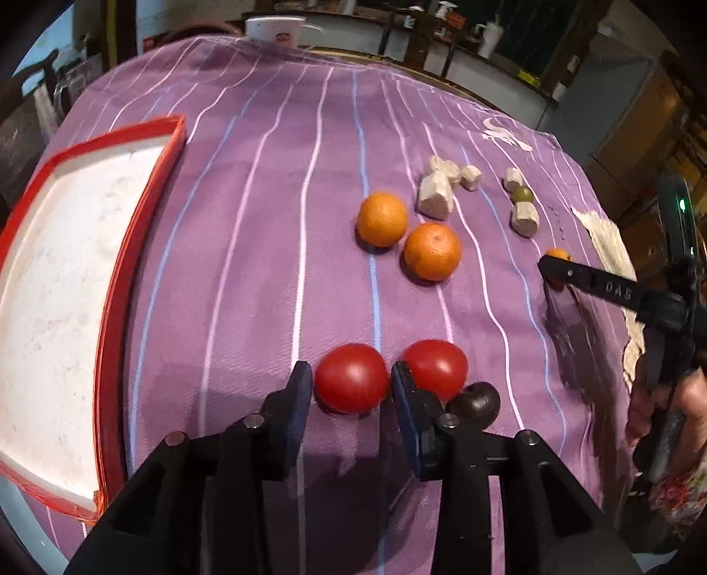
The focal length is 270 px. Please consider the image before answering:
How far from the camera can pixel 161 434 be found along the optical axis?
0.094m

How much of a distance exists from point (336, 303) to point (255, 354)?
0.166 feet

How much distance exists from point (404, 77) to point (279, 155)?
412 mm

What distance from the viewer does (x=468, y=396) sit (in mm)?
121

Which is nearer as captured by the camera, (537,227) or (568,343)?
(568,343)

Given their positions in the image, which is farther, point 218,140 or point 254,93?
point 254,93

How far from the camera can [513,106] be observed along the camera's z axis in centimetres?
115.4

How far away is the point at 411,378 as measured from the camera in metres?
0.104

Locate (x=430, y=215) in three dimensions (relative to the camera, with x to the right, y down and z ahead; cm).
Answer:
(6.1, -6.3, 19.7)

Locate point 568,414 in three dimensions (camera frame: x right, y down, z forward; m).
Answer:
(0.159, 0.086, 0.139)

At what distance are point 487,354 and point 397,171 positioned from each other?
0.165 meters

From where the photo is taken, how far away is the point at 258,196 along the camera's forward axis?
0.563 feet

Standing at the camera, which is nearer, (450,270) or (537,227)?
(450,270)

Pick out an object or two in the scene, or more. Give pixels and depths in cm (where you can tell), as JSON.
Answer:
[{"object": "worktop", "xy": [265, 221], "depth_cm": 16.3}, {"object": "plum", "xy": [475, 403], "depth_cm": 11.7}, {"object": "tray", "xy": [66, 287]}]

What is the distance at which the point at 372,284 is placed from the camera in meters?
0.158

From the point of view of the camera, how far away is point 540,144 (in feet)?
1.268

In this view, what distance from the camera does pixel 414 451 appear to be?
71 millimetres
